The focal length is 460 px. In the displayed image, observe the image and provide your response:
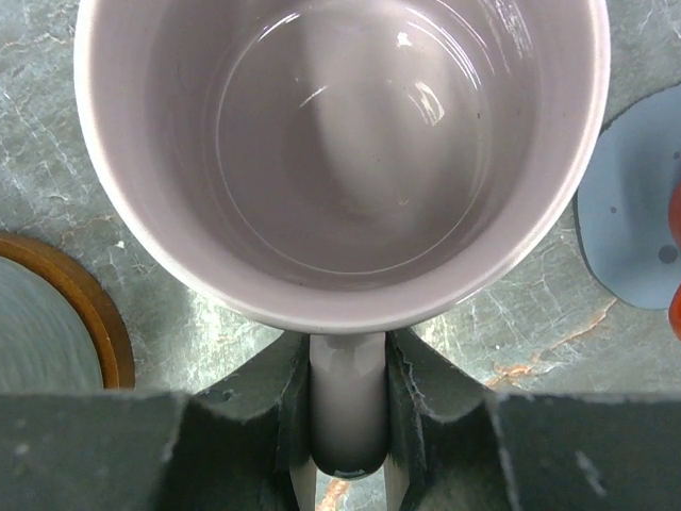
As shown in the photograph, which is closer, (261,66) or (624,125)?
(261,66)

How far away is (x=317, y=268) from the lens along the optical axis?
13.1cm

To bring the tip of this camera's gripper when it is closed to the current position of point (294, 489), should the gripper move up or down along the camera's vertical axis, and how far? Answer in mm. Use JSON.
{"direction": "down", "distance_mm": 17}

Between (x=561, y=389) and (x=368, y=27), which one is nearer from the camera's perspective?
(x=368, y=27)

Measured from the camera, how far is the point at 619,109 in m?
0.163

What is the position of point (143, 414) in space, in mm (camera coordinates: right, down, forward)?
(-14, 12, 34)

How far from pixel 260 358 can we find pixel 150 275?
0.333 feet

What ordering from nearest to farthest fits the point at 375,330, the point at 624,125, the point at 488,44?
the point at 375,330, the point at 488,44, the point at 624,125

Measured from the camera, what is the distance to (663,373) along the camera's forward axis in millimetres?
172

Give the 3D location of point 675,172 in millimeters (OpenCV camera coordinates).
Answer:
(122, -30, 162)

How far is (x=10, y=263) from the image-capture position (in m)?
0.161

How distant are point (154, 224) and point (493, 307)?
13.0cm

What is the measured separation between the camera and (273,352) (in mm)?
99

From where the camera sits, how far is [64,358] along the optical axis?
5.95 inches

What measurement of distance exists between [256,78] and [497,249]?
0.089 metres

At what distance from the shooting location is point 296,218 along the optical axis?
0.138 meters

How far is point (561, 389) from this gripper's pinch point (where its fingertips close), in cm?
9.3

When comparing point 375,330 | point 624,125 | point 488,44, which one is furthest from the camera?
point 624,125

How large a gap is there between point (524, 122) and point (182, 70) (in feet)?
0.262

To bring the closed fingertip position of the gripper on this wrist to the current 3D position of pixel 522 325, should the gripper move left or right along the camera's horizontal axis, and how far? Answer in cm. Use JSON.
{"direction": "right", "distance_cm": 6.6}

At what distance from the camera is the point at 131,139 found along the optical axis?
0.088m

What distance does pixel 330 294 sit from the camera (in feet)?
0.300

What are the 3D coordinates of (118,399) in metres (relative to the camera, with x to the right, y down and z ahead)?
(-0.017, 0.011, 0.035)

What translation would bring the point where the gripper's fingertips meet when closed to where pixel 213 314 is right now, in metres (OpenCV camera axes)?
(-0.052, 0.006, 0.030)

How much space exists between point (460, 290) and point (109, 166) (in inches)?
2.59

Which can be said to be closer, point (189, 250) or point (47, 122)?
point (189, 250)

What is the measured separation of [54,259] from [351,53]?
13.0 centimetres
